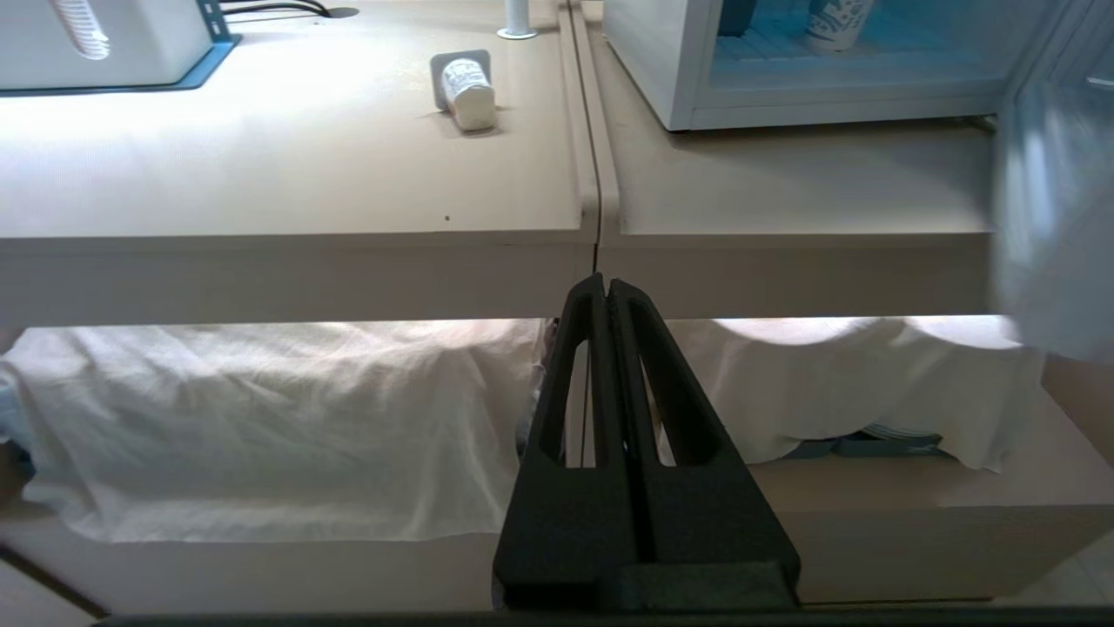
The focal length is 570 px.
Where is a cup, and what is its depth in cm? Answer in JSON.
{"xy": [829, 42], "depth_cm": 59.1}
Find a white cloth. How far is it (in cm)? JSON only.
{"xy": [241, 432], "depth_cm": 77.7}
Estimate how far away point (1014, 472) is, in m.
0.86
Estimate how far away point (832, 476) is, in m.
0.85
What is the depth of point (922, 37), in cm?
61.9
